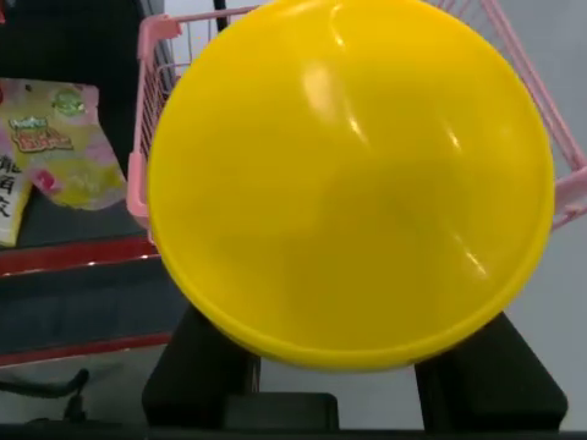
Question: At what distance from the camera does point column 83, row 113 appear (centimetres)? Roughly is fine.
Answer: Somewhere near 49 centimetres.

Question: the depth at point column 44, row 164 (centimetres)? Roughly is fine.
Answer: Maybe 55 centimetres.

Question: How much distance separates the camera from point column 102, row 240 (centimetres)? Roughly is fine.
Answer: Point column 102, row 240 sits about 61 centimetres away.

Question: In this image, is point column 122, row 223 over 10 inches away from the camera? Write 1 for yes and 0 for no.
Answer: 1

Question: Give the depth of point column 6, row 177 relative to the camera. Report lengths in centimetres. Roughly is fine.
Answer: Its depth is about 62 centimetres.

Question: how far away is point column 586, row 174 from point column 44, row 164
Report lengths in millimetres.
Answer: About 630 millimetres, straight-line.

